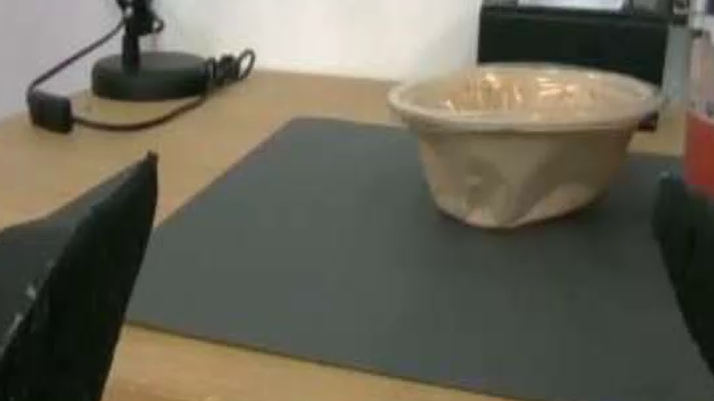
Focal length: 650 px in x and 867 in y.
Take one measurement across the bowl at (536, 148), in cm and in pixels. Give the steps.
Actual span ≈ 12.1 cm
Opposite edges: (516, 65), (553, 217)
Span in pixels = √((553 - 516)² + (217 - 65)²) = 156 px
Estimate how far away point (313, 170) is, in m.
0.55
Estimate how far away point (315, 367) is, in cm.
32.1
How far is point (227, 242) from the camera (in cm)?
43.2
